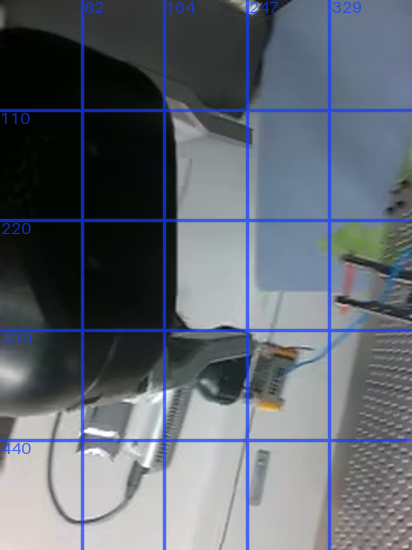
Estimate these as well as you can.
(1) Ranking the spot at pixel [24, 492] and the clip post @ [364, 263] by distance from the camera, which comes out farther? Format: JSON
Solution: {"answer": "spot at pixel [24, 492]"}
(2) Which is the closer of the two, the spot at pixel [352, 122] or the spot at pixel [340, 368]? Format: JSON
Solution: {"answer": "spot at pixel [352, 122]"}
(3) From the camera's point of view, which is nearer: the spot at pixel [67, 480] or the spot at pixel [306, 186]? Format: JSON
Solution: {"answer": "spot at pixel [306, 186]"}
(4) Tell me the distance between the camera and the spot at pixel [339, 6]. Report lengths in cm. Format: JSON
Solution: {"answer_cm": 104.1}
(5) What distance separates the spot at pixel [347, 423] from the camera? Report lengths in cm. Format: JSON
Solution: {"answer_cm": 67.6}
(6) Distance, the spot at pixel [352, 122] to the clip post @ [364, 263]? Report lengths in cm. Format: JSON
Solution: {"answer_cm": 75.1}
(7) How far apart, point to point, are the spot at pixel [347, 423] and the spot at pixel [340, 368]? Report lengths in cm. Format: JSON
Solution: {"answer_cm": 47.9}
